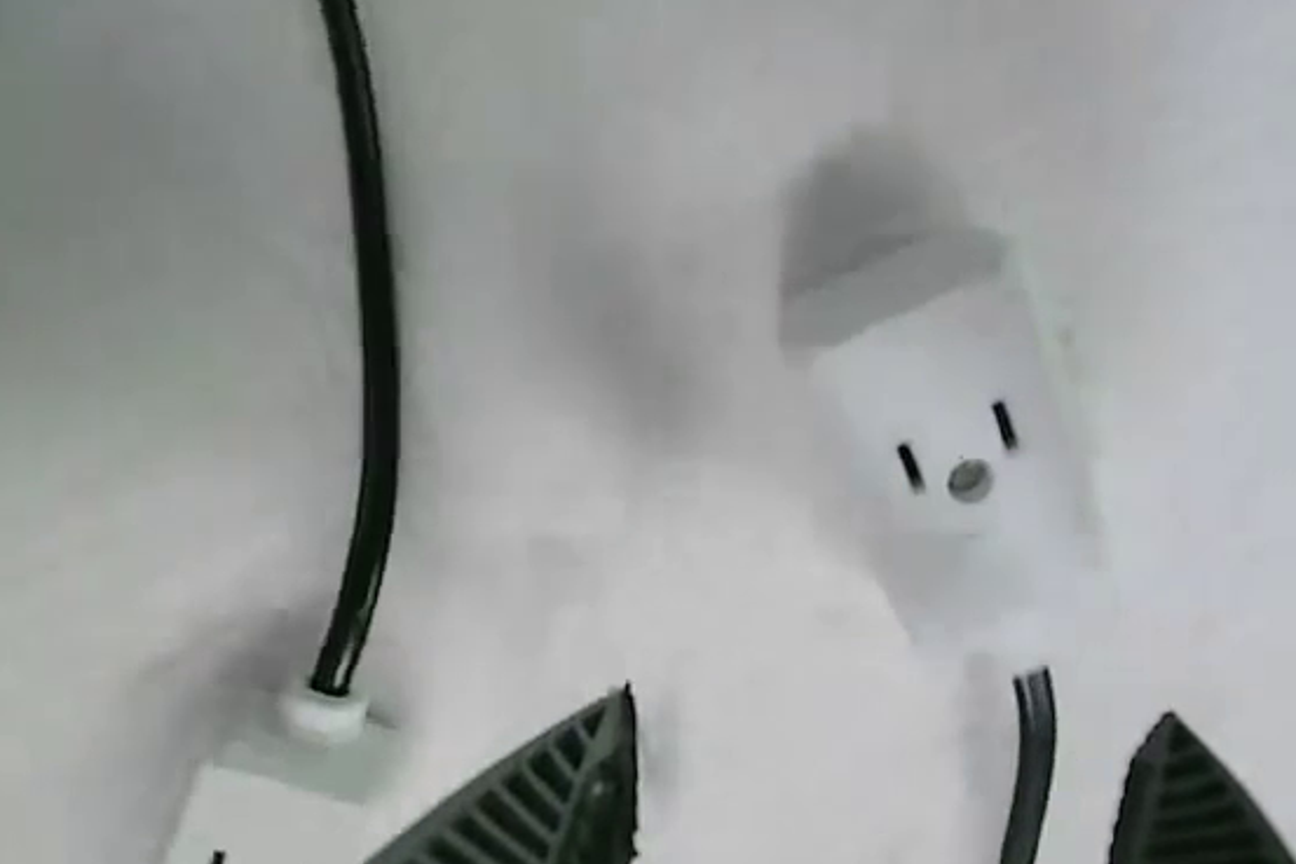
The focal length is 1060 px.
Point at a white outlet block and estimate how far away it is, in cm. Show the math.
Location: (952, 544)
Endpoints: (881, 256), (1030, 610)
Size in pixels = √((1030 − 881)² + (610 − 256)²) = 384 px
Actual size ≈ 5.7 cm
Depth = focal length × actual size / size in pixels = 1060 × 5.7 / 384 = 15.7 cm
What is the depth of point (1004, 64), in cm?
13.7
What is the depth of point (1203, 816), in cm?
10.0
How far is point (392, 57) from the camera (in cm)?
13.5
